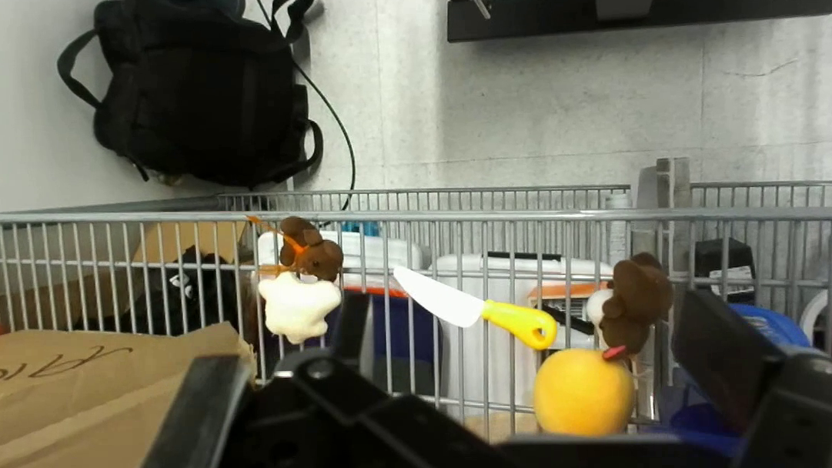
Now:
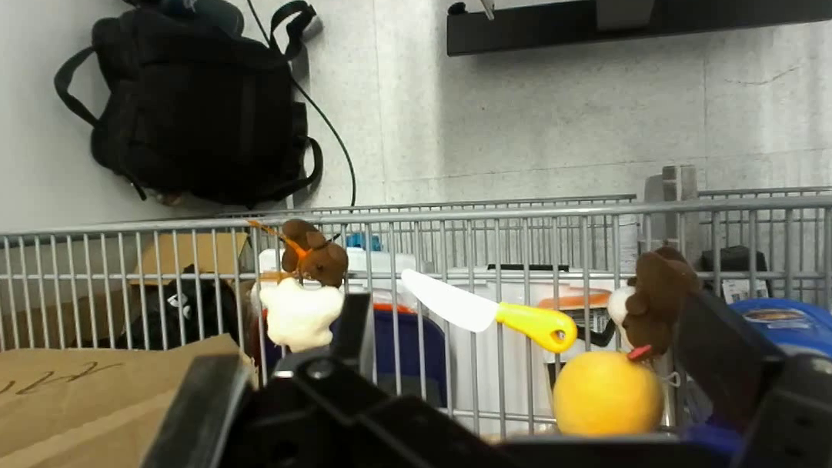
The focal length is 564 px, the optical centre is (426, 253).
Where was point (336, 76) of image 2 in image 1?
[337, 59]
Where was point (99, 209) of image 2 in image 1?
[102, 189]
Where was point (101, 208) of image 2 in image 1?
[104, 188]
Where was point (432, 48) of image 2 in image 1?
[433, 33]
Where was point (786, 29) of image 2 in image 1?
[786, 22]
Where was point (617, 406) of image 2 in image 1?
[591, 402]
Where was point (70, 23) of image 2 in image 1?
[72, 6]
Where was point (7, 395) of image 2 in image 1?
[20, 378]
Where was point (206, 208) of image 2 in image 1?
[208, 188]
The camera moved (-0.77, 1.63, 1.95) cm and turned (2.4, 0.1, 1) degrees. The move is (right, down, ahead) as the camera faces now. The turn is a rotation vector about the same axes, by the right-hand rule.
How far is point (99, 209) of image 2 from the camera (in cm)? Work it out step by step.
In image 1: (102, 189)
Lens distortion: small
With the camera's turn undone = (102, 189) rotated by (-2.4, -0.1, -1) degrees = (101, 218)
Disparity in y = 218 - 209 = 9 px, too small to triangulate
Depth: about 94.8 cm
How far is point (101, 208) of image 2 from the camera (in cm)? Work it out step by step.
In image 1: (104, 188)
Lens distortion: small
With the camera's turn undone = (104, 188) rotated by (-2.4, -0.1, -1) degrees = (103, 217)
Disparity in y = 217 - 208 = 9 px, too small to triangulate
Depth: about 95.2 cm
